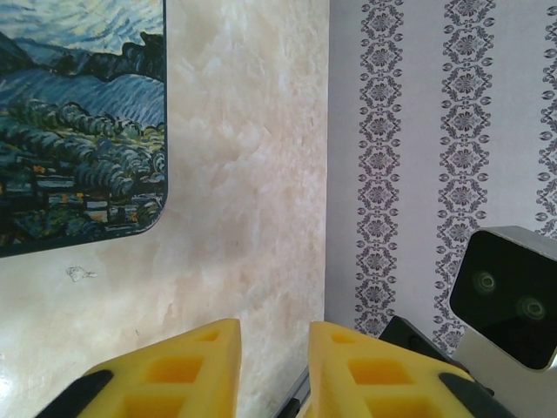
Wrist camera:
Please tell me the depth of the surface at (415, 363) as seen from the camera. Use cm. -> approximately 6.7 cm
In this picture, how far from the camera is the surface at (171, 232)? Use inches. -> approximately 8.9 in
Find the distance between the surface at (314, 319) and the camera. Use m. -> approximately 0.521 m
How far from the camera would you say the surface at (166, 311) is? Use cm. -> approximately 22.6 cm
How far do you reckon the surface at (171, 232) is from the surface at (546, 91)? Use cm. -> approximately 57.7 cm
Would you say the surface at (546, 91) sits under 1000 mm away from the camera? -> yes
